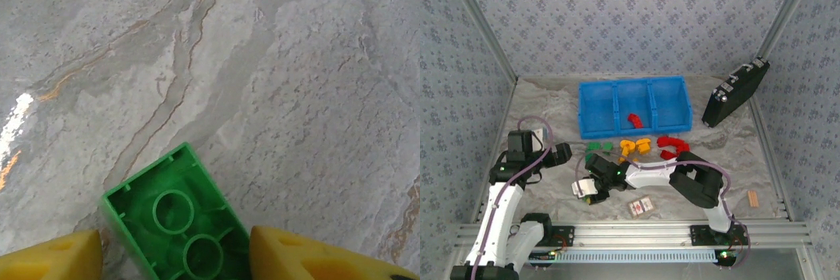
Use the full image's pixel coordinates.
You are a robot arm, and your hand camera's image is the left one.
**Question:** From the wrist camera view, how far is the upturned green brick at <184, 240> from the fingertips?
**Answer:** 3 millimeters

